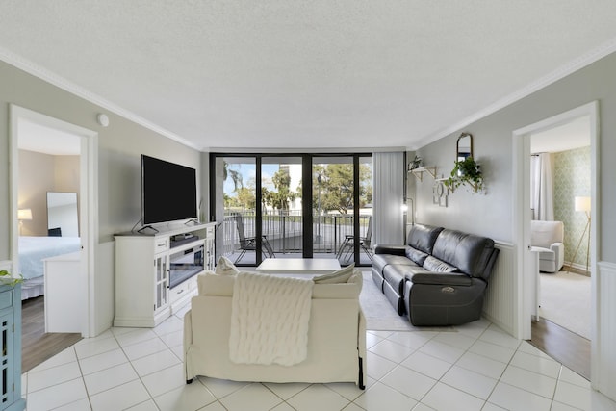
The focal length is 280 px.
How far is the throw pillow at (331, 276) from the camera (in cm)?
211.9
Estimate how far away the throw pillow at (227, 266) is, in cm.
225.8
